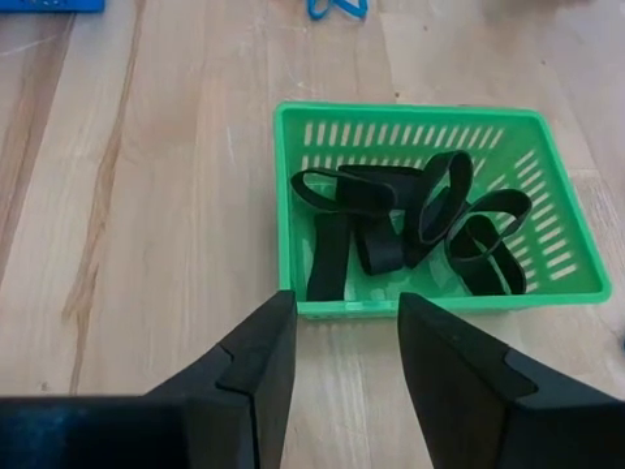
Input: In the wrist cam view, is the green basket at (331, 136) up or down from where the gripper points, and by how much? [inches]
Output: 1.0 in up
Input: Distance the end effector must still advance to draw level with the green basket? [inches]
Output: 5.7 in
